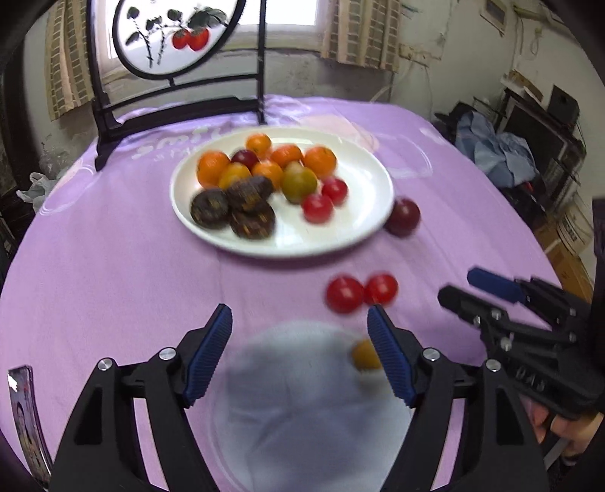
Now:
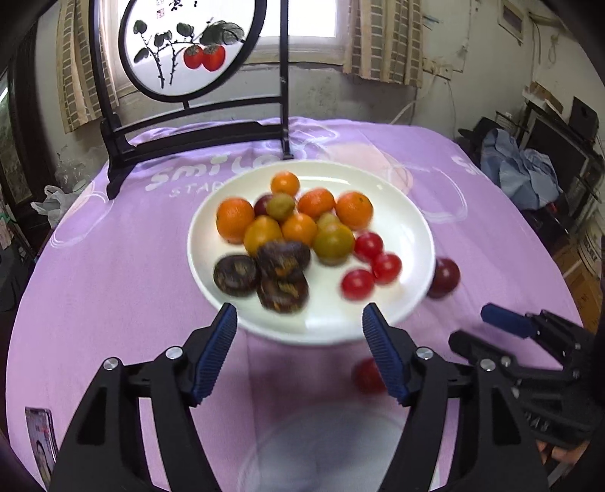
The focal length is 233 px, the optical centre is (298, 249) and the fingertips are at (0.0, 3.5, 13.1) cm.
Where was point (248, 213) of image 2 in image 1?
[224, 162]
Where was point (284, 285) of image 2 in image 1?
[254, 213]
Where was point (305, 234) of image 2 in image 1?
[273, 176]
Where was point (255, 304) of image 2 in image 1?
[228, 233]
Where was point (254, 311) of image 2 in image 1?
[226, 237]
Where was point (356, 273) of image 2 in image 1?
[319, 205]
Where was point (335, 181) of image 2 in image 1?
[304, 142]
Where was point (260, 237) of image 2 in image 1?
[232, 176]
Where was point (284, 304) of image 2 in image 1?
[253, 228]
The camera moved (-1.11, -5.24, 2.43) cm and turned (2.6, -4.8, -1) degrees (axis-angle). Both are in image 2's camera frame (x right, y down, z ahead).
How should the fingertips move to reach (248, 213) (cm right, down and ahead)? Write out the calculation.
Match in image 1: (224, 162)
Lens distortion: too large to triangulate
Estimated depth ≈ 22.5 cm
Right of the camera ≈ -5.0 cm
Down from the camera ≈ -3.5 cm
Offset = (right, down, depth) - fingertips = (-5.0, -3.5, 22.5) - (0.0, 3.5, 13.1) = (-5.0, -7.0, 9.4) cm
Between the fingers? no
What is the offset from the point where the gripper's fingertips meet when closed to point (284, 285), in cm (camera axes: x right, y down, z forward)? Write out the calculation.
Match in image 1: (254, 213)
Lens distortion: small
With the camera's turn undone = (254, 213) rotated by (-2.6, 4.8, 1) degrees = (275, 224)
Parallax in y = 224 - 285 = -61 px
Pixels from centre = 224 - 249 = -25 px
Depth = (focal length × move down - pixels from centre × move ahead) / parallax = (233 × (-5.24) - (-25) × 2.43) / (-61) = (-1220.92 - (-60.75)) / (-61) = -1160.17 / (-61) = 19.0 cm
Right of the camera = (x - centre x) × depth / focal length = (284 - 298) × 19.0 / 233 = -1.1 cm
Down from the camera = (y - centre y) × depth / focal length = (285 - 249) × 19.0 / 233 = 2.9 cm
Offset = (right, down, depth) - fingertips = (-1.1, 2.9, 19.0) - (0.0, 3.5, 13.1) = (-1.1, -0.6, 5.9) cm
Between the fingers? no
